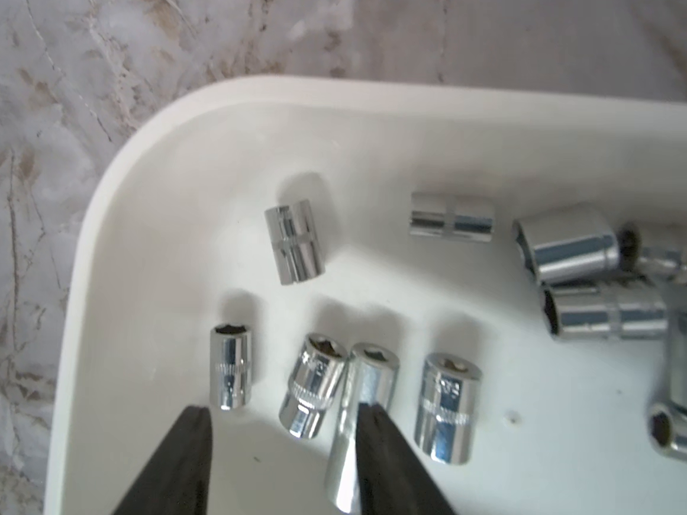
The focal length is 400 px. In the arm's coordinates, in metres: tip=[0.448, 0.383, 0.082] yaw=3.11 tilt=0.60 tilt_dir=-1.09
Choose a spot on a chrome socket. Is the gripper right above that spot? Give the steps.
Chrome socket: pixel (319, 367)
Going straight down, the gripper lands at: (329, 362)
Offset right in the image ≈ -0.004 m
Offset up in the image ≈ -0.002 m
Image right, in the arm's axes = (cos(yaw), sin(yaw)) = (cos(3.11), sin(3.11)) = (-1.000, 0.032)
Image up, in the arm's axes = (-sin(yaw), cos(yaw)) = (-0.032, -1.000)
Move = offset right × image right + offset up × image up = -0.004 × (-1.000, 0.032) + (-0.002) × (-0.032, -1.000) = (0.004, 0.002) m
Goal = tip + move = (0.448, 0.383) + (0.004, 0.002) = (0.452, 0.385) m
Distance to move = √(0.004² + 0.002²) = 0.004 m
Lined up (within 0.02 m)? 0.004 < 0.02, so yes
